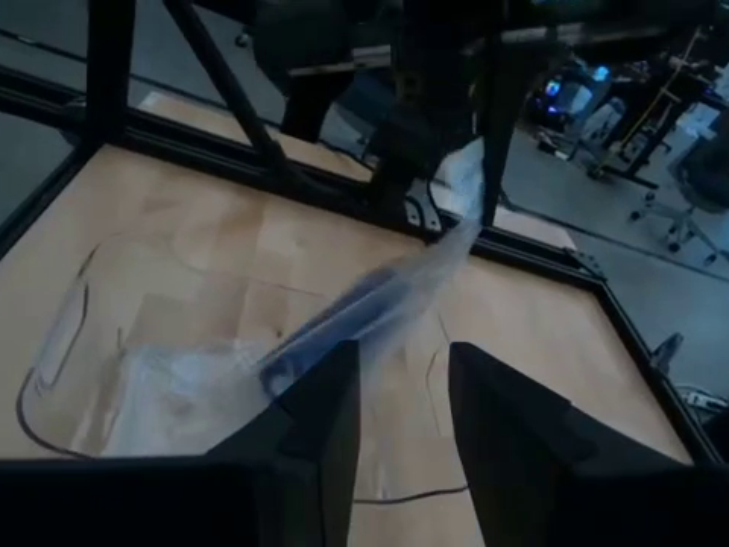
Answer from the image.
The depth of the spot at pixel <690, 164> is 3635 mm.
From where the picture was taken, the spot at pixel <655, 163> is about 4516 mm away.
Looking through the camera, the spot at pixel <504, 28> is about 207 mm away.
The estimated depth of the spot at pixel <41, 245> from the camera is 433 mm.
The distance between the lens and the spot at pixel <73, 213> is 479 mm.
